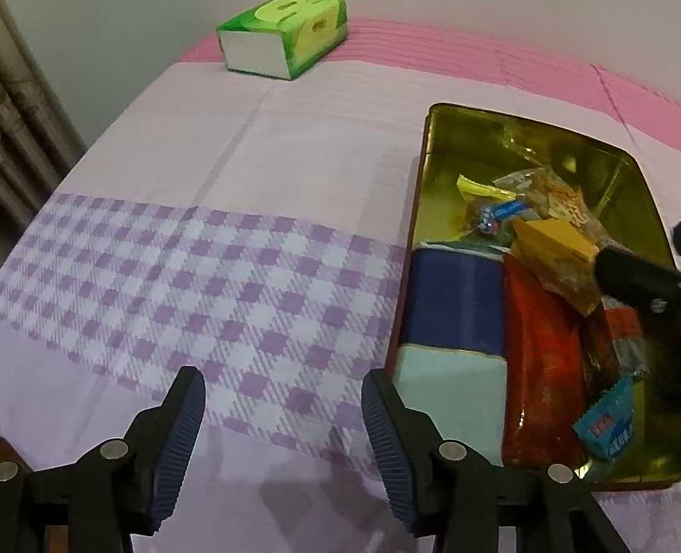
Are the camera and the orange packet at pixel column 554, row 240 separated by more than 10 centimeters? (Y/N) Y.
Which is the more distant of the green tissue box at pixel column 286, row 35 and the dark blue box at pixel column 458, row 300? The green tissue box.
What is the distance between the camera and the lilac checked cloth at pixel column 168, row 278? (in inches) 9 inches.
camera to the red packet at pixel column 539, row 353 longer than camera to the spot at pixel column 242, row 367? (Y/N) N.
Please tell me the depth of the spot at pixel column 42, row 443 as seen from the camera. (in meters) 0.17 meters.
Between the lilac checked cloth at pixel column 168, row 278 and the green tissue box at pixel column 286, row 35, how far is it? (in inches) 11 inches.
